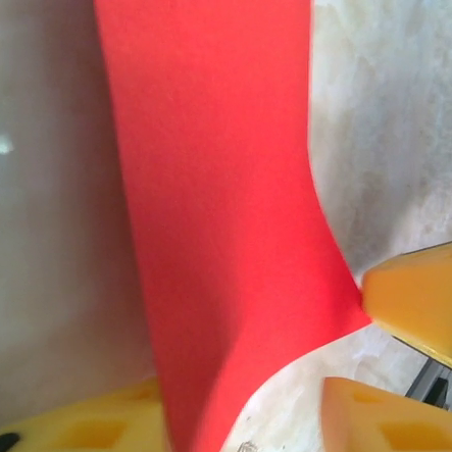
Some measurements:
Aligning the claw with the red sheet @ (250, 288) in the gripper's frame takes 0.001 m to the left and 0.004 m up.
Projected onto the approach axis, the distance from the fingertips to the red sheet comes to 0.041 m.
